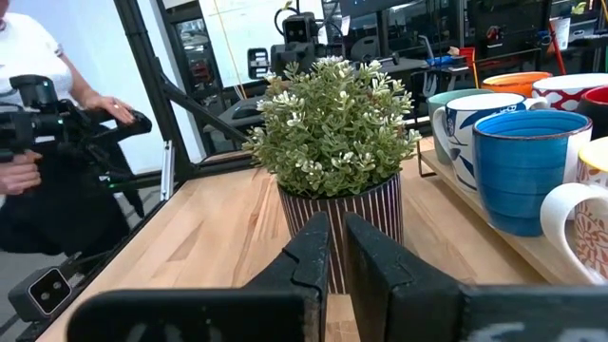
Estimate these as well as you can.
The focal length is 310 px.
Is the camera more than 1 meter away from the spot at pixel (256, 176)? Reply YES or NO. Answer: NO.
If you stretched a string from the spot at pixel (171, 39) straight to the spot at pixel (116, 67), how long would it be? Use m. Digits only. Answer: 0.733
From where this photo was taken, how far away is the spot at pixel (37, 272)? Use m. Digits only. Answer: 0.377
How far does the camera sit from the spot at pixel (288, 299)? Use m. Digits only. Answer: 0.035
Which is at a greater distance from the camera, the spot at pixel (272, 225) or the spot at pixel (171, 39)? Answer: spot at pixel (171, 39)
Which has the larger depth value, the spot at pixel (116, 67) or the spot at pixel (551, 101)? Answer: spot at pixel (116, 67)
